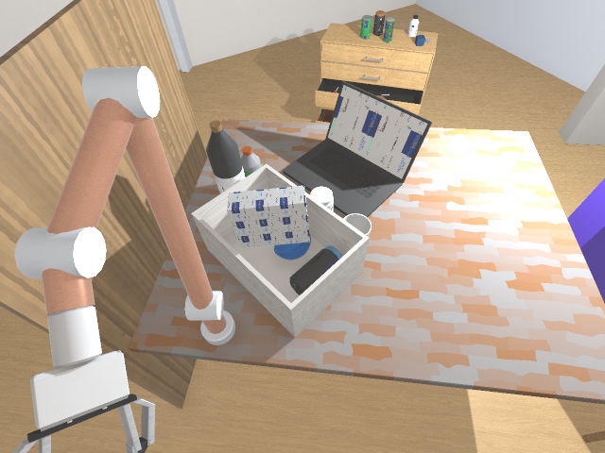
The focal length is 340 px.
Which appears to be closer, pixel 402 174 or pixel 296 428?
pixel 402 174

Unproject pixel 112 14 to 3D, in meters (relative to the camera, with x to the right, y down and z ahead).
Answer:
(-0.502, -0.559, 0.908)

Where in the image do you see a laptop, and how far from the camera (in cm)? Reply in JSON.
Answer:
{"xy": [362, 152], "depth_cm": 122.0}

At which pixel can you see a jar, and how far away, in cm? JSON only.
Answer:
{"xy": [314, 269], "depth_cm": 89.3}

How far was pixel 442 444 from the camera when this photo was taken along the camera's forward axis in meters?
1.421

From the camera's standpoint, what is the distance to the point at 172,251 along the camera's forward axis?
2.023 feet

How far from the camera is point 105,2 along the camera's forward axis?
2.887 ft

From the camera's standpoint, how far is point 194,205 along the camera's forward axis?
1142mm

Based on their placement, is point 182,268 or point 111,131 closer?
point 111,131

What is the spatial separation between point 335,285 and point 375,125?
23.43 inches

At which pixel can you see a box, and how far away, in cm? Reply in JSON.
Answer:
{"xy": [269, 216], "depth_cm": 84.2}

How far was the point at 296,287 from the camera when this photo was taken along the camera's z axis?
898 millimetres

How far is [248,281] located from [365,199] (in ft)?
1.557

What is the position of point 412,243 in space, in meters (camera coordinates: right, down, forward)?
(0.326, 0.049, 1.021)

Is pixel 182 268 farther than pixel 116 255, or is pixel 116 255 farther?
pixel 116 255

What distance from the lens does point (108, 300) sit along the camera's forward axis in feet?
3.198

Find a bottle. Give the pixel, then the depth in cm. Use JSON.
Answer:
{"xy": [224, 158], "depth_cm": 93.3}

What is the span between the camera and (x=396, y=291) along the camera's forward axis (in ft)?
3.048

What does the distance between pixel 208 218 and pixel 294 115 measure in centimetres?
209.8

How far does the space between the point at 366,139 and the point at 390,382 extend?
1.100 meters

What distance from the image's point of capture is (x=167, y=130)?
123.9 centimetres
